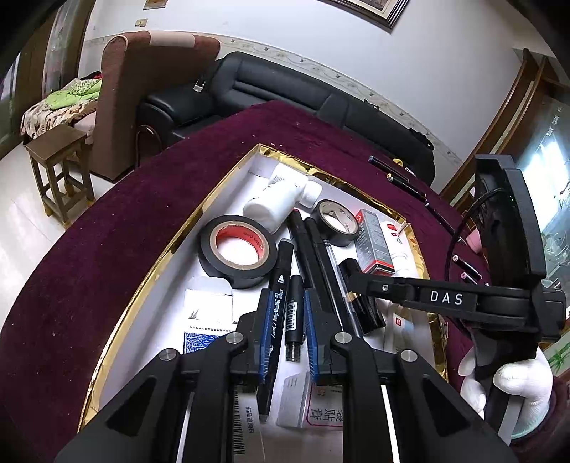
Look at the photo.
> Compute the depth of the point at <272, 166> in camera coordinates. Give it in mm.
249 millimeters
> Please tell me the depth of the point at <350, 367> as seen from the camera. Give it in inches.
2.5 inches
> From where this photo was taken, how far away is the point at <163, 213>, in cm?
15.9 centimeters
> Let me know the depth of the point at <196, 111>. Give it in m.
1.007 meters
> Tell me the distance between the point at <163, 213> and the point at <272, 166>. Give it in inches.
5.5 inches
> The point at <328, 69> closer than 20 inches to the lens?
nope
